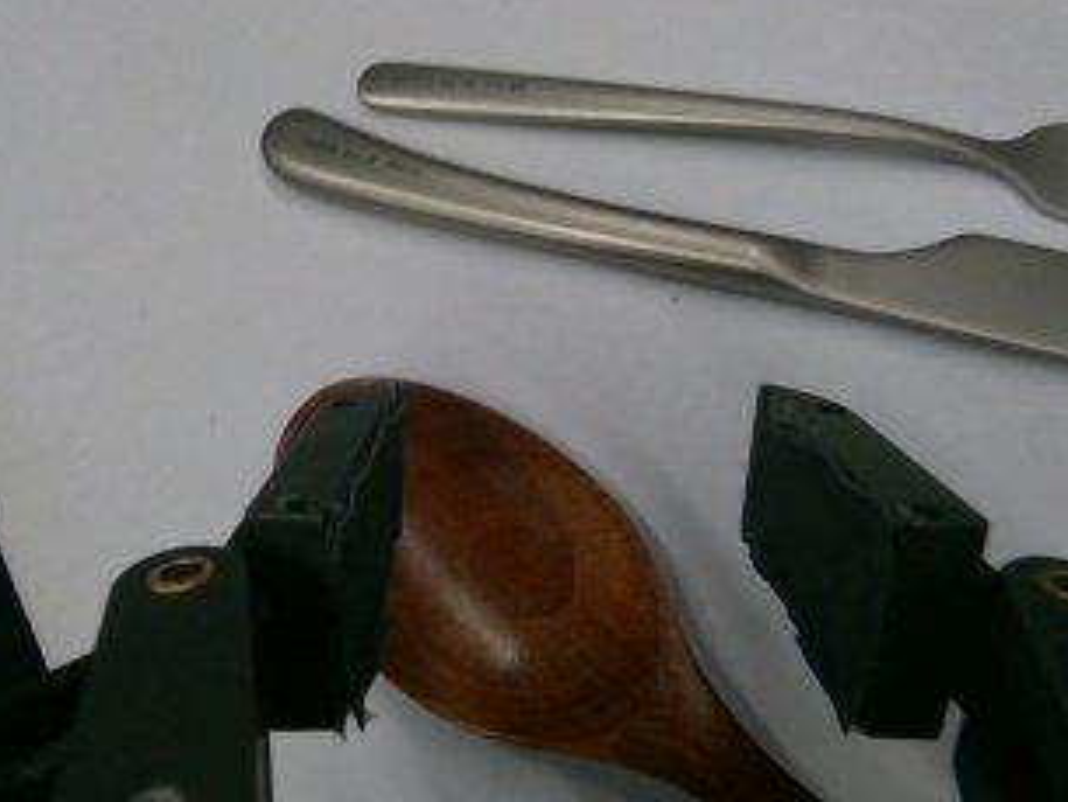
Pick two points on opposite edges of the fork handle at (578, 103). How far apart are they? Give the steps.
Physical span ≈ 12.4 cm
Edges: (358, 84), (976, 138)
Apparent span = √((976 − 358)² + (138 − 84)²) = 620 px
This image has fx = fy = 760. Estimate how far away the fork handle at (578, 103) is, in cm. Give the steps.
Distance = focal length × physical span / apparent span = 760 × 12.4 / 620 = 15.2 cm
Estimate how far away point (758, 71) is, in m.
0.16
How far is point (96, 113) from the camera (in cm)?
17.8
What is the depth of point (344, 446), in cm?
8.0
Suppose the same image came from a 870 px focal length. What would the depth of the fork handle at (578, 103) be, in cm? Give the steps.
Distance = focal length × physical span / apparent span = 870 × 12.4 / 620 = 17.4 cm
